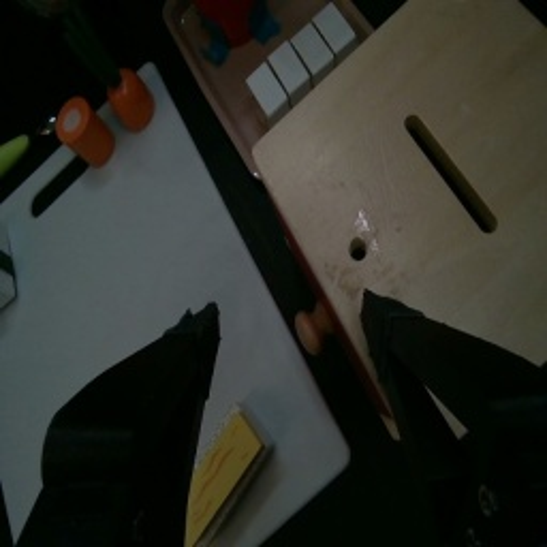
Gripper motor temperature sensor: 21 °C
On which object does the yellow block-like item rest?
The yellow item rests on the white board.
What distance is the tan wooden panel near x=417, y=182 from the camera at in inches? Round it.
6 inches
checking depth order, the surface at x=233, y=490 or the surface at x=37, y=255 nearer the camera?
the surface at x=233, y=490
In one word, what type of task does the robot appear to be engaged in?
Manipulation
Is the distance from the camera to the surface at x=379, y=146 greater than the distance to the yellow block near x=231, y=471? Return a boolean.
false
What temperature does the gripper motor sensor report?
21 °C
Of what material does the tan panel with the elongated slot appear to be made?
Light-coloured wood
